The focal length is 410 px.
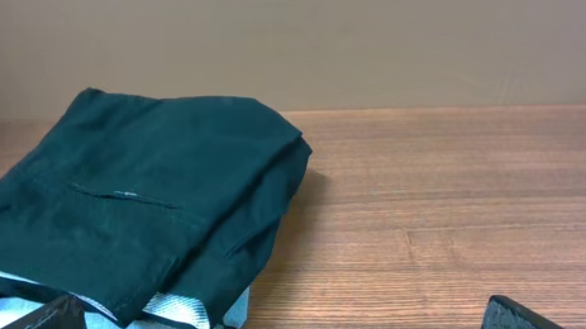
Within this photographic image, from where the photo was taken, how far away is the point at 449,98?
0.604 meters

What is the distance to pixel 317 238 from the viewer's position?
37.2cm

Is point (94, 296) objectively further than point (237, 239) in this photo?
No

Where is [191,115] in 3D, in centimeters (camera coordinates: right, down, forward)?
(-10.3, -4.9, 41.7)

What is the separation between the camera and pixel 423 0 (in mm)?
536

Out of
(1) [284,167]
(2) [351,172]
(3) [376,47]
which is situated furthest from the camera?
(3) [376,47]

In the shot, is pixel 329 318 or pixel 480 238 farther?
pixel 480 238

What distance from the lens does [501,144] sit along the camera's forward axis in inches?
19.86

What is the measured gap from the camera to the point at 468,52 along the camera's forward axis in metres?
0.569

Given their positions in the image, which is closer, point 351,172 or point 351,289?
point 351,289

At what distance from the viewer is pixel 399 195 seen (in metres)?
0.423

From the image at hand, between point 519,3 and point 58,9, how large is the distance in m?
0.615

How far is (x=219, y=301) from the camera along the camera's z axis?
0.247 meters

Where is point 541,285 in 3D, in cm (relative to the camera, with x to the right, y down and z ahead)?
(19.0, 9.3, 31.4)

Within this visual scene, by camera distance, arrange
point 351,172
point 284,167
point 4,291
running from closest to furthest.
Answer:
point 4,291 < point 284,167 < point 351,172

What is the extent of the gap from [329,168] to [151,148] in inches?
7.84

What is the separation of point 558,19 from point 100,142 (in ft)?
1.907

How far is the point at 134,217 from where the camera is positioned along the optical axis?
0.984 ft

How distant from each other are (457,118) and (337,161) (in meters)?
0.204

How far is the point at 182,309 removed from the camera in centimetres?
24.7

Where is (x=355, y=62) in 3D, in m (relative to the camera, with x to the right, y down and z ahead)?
(0.087, -0.143, 0.582)

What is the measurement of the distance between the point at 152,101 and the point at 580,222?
441 millimetres

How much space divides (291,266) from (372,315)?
0.079 metres
